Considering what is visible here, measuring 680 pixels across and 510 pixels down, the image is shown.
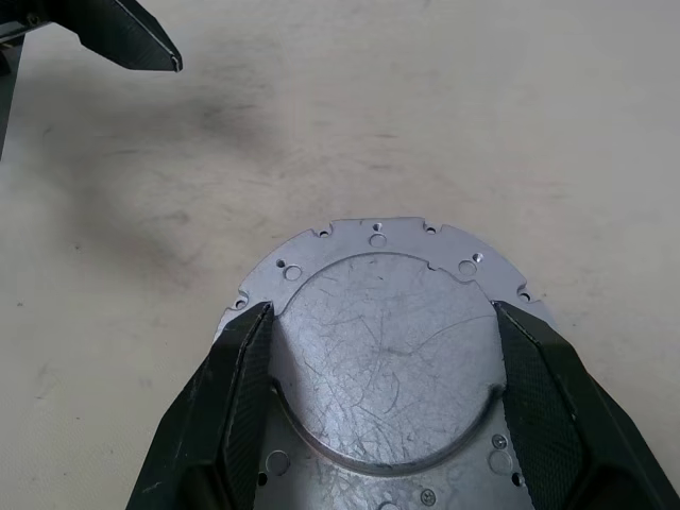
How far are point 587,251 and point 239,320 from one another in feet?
0.462

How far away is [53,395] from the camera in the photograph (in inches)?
5.78

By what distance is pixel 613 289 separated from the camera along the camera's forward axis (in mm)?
154

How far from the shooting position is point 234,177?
0.204 m

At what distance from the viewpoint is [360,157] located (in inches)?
8.05

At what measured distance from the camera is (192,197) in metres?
0.199

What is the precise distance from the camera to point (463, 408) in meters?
0.090

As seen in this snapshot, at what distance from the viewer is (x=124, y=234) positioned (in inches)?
7.52

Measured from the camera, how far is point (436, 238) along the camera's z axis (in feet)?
0.383

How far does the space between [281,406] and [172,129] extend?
0.596 ft

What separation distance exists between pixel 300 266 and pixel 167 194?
0.381 feet

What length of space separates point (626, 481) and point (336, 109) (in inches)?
7.95

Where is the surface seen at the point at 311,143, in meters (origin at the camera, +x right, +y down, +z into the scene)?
(-0.010, -0.056, 0.212)

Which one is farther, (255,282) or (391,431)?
(255,282)

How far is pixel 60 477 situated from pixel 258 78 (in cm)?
21.1

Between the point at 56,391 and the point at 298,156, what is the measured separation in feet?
0.459

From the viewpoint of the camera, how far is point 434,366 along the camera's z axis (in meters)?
0.095

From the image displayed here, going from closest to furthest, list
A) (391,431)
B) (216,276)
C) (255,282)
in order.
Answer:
(391,431)
(255,282)
(216,276)

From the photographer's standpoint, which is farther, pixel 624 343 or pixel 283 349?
pixel 624 343

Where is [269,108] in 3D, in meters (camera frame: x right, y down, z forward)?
(-0.034, -0.080, 0.229)

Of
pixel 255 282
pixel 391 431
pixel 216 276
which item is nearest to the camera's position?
pixel 391 431

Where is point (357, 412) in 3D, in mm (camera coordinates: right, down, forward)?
(5, 34, 91)

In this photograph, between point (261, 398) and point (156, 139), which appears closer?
point (261, 398)
